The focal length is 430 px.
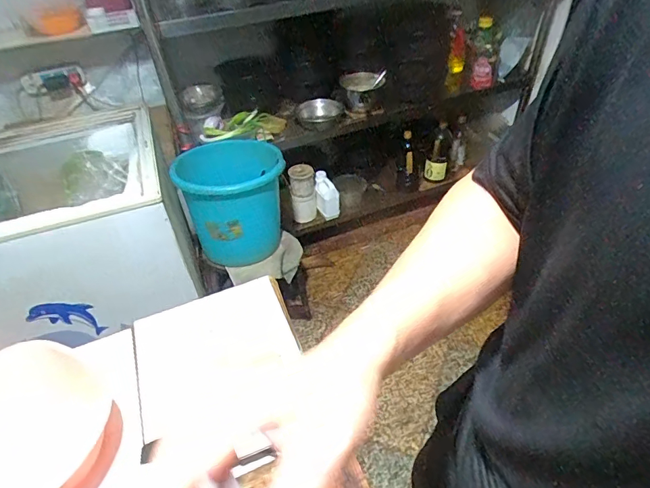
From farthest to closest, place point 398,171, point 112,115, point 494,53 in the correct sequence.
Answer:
point 398,171
point 494,53
point 112,115

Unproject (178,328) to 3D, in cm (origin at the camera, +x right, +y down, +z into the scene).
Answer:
(-28.3, 16.3, 83.7)

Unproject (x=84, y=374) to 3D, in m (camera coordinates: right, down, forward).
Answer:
(-0.401, 0.217, 0.723)

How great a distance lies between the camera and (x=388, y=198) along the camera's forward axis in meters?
2.059

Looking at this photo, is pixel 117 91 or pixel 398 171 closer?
pixel 117 91

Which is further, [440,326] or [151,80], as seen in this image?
[151,80]

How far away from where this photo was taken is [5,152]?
4.903 ft

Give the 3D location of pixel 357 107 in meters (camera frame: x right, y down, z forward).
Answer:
(0.125, -0.522, 1.651)

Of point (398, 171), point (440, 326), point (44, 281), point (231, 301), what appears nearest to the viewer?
point (440, 326)

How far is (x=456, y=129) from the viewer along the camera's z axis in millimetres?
1890

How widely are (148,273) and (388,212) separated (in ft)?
3.985

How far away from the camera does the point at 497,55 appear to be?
1692 millimetres

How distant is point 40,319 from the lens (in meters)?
1.183

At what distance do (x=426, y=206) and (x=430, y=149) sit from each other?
35.7 cm

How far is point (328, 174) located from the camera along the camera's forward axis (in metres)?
1.800

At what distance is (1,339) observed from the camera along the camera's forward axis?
1.183 m

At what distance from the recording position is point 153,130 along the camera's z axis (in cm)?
158.3

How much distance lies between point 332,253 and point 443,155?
2.168 feet

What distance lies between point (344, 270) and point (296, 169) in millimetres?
506

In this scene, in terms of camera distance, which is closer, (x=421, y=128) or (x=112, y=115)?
(x=112, y=115)

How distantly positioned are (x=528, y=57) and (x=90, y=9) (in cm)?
163.6

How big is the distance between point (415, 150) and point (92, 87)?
137.3 centimetres

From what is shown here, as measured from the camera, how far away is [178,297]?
1.334 meters
